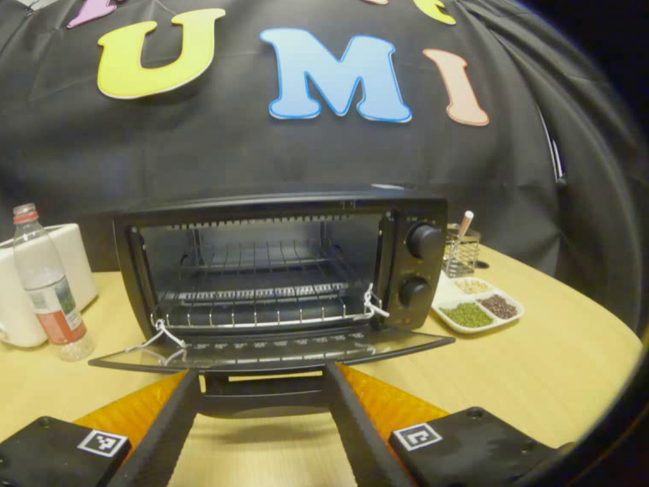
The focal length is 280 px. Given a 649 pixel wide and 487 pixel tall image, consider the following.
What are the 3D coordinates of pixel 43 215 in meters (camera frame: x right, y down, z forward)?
(-0.680, -0.091, 0.406)

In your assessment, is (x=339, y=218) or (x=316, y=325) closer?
(x=339, y=218)

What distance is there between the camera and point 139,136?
0.454m

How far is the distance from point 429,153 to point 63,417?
889 millimetres

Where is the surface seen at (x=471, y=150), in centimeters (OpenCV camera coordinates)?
(45.3, -30.0, 68.1)

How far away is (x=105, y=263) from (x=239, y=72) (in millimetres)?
615

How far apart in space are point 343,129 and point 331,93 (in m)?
0.105

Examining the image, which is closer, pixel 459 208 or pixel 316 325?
pixel 316 325

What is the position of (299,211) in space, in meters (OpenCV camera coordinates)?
(-0.022, -0.033, 0.247)

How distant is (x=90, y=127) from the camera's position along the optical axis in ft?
1.317

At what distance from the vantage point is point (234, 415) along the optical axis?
12.6cm

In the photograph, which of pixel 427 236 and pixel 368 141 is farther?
pixel 368 141

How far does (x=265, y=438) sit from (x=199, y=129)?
0.609 metres

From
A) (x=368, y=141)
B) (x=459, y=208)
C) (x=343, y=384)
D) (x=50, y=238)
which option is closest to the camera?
(x=343, y=384)

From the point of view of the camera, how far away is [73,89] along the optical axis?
34.8 cm

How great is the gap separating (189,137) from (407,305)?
540mm

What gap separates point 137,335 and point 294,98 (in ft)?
2.000

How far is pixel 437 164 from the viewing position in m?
0.658

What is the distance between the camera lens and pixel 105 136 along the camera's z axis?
1.389 ft

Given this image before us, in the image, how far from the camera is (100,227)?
18.66 inches

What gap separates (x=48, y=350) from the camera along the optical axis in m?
0.217

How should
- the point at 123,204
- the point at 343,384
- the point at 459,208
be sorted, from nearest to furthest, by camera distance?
the point at 343,384 → the point at 123,204 → the point at 459,208

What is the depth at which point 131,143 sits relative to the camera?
45.2 centimetres
